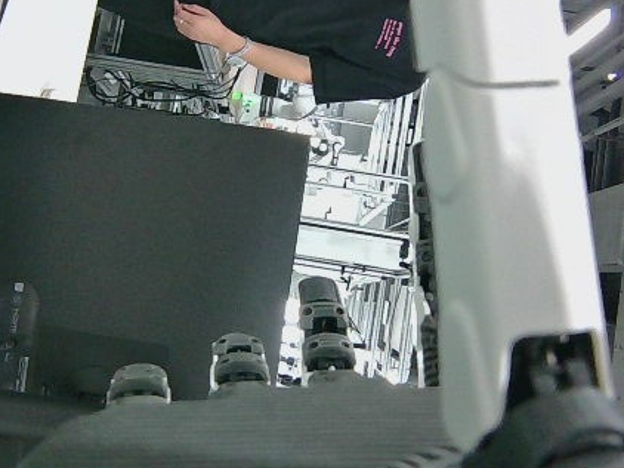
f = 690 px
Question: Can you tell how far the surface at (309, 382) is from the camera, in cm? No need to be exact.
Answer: approximately 20 cm

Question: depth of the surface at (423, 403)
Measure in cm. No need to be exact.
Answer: approximately 10 cm

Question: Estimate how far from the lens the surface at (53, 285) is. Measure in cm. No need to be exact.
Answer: approximately 62 cm

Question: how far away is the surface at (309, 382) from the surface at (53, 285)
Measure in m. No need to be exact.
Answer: approximately 0.48 m

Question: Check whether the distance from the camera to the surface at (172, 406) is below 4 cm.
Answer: no

